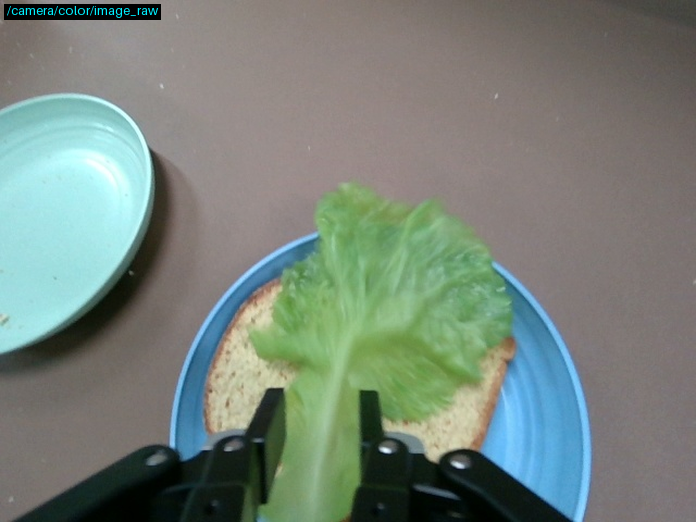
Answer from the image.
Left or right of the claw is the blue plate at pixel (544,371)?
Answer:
right
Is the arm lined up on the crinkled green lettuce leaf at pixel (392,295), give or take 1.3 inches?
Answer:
no
